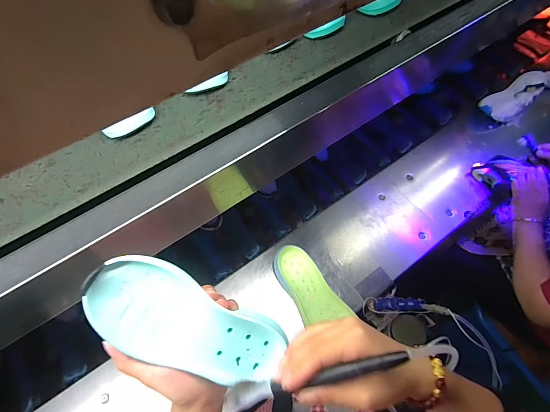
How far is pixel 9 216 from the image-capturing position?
345 mm

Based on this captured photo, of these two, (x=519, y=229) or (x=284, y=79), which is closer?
(x=284, y=79)

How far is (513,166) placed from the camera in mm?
790

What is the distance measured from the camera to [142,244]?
2.614ft

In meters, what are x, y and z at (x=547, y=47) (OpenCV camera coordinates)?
(1.057, -0.615, 1.205)

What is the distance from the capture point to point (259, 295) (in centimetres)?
71.9

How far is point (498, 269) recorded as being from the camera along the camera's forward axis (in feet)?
2.757

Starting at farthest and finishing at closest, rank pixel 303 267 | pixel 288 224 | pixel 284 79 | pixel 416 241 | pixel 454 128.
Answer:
pixel 454 128
pixel 288 224
pixel 416 241
pixel 303 267
pixel 284 79

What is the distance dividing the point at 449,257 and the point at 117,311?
3.147 feet

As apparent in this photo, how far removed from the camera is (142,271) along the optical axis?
0.934ft

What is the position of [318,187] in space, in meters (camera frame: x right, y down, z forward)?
(0.129, -0.054, 0.922)

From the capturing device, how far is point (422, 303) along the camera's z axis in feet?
1.881

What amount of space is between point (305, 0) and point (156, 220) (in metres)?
0.762

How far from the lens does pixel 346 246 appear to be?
0.765 meters

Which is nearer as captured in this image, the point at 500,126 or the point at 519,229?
the point at 519,229

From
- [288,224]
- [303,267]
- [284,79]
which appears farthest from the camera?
[288,224]

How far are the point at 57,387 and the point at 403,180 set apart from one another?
3.212ft

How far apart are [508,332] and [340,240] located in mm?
576

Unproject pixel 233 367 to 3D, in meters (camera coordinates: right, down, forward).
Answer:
(-0.041, 0.161, 0.310)

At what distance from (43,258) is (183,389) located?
0.632 ft

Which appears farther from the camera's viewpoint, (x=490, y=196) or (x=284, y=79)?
(x=490, y=196)

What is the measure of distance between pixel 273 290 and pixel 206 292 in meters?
0.440

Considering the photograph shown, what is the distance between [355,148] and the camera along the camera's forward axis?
97.2 centimetres
